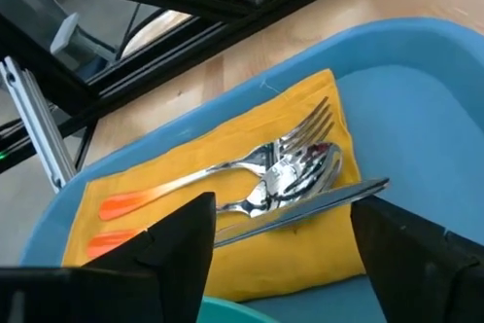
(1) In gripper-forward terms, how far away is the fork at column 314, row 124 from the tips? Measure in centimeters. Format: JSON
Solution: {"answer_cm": 7.6}
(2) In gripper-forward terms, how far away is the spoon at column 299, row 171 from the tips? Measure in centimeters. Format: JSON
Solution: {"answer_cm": 5.5}
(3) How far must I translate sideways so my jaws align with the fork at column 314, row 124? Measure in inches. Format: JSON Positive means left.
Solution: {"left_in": -1.0}
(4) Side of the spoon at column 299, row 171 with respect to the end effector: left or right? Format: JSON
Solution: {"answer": "right"}
